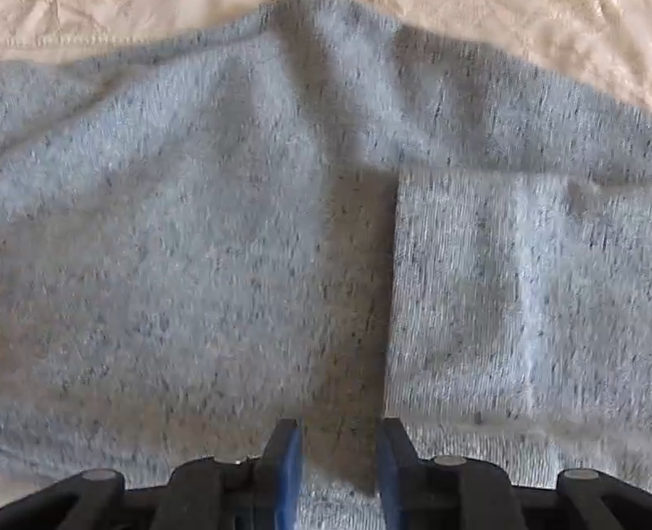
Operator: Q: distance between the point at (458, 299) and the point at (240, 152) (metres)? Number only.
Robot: 0.117
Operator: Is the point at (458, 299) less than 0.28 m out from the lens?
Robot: Yes.
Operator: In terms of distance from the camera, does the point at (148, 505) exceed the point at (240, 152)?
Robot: No.
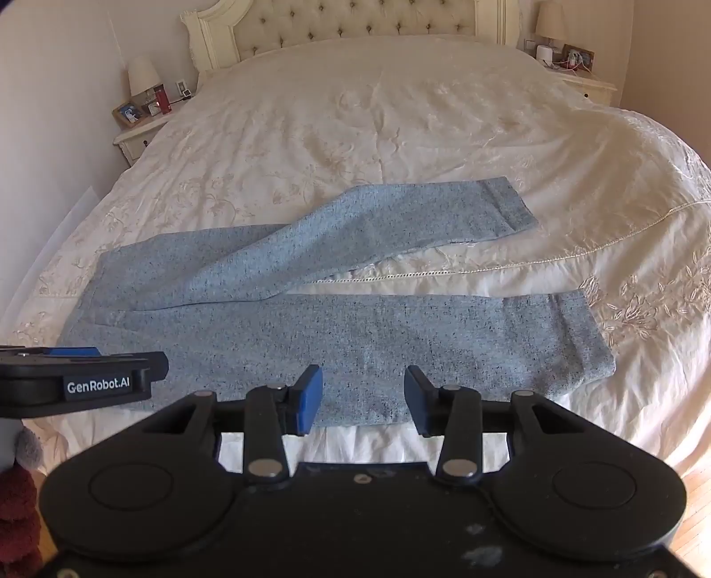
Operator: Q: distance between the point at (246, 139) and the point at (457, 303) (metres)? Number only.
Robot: 0.772
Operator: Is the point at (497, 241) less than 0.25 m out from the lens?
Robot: No.
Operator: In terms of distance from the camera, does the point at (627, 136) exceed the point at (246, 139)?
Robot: No.
